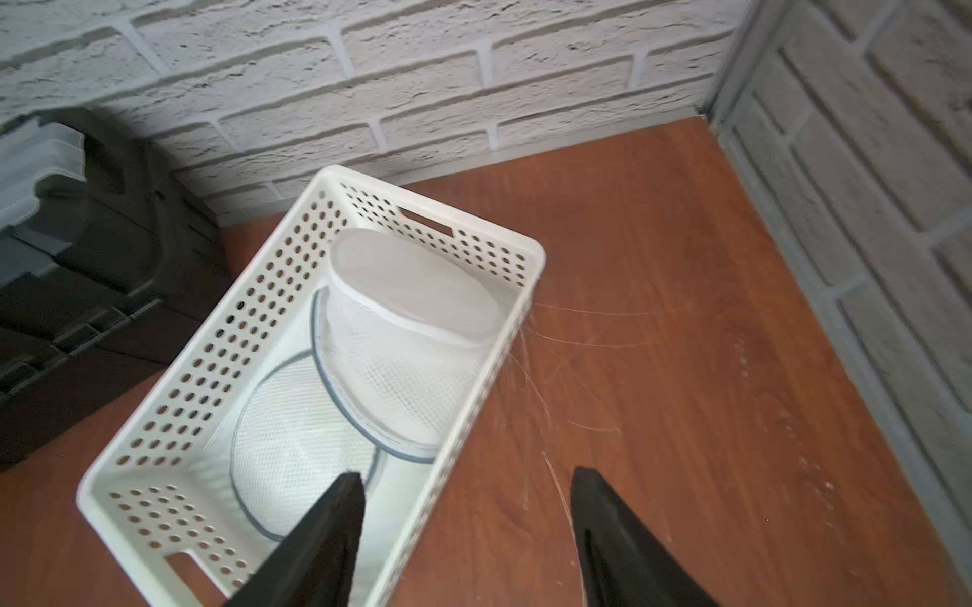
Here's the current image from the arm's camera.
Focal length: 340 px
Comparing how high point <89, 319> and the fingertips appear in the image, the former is higher.
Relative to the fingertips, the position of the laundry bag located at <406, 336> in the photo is higher.
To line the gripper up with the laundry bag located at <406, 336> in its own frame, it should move 50 millimeters to the left and 54 millimeters down.
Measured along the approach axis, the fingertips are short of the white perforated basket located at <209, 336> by 201 millimeters.
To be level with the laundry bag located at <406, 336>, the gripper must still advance 160 millimeters.
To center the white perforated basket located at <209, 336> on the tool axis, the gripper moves 240 millimeters to the left and 81 millimeters down.
